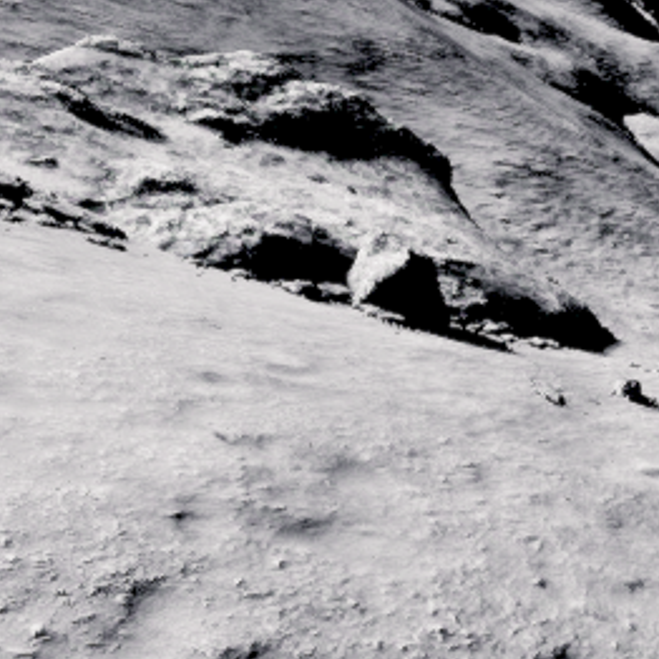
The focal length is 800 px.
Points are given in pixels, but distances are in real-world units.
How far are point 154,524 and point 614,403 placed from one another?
12.2 metres

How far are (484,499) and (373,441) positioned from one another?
1887mm

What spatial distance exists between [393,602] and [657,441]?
30.7ft

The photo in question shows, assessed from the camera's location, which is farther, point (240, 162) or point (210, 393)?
point (240, 162)

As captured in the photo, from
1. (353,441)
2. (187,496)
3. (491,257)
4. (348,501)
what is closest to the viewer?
(187,496)

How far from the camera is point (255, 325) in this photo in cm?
1587

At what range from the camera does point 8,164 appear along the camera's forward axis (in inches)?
1042

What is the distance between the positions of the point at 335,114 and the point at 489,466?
114 ft

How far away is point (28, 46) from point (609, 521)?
43388mm

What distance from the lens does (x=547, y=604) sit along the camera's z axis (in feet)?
28.0

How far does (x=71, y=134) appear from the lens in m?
29.5

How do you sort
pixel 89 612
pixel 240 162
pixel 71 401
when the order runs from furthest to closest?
pixel 240 162
pixel 71 401
pixel 89 612

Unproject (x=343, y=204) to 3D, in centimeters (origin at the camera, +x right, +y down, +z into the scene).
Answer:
(82, -452, 3198)

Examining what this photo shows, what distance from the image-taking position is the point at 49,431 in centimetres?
943

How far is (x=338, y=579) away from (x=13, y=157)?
22.1 metres

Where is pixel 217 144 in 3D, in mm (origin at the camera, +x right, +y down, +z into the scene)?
(-4243, -7484, 37090)

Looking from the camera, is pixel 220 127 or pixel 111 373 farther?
pixel 220 127

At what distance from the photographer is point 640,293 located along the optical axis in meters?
48.1

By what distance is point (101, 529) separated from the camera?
25.8 ft

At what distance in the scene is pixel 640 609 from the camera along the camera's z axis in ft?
29.3

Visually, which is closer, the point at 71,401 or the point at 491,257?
the point at 71,401

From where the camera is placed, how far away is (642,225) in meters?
65.8

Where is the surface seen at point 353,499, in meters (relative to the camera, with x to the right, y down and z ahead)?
(0.33, 2.10, 9.77)
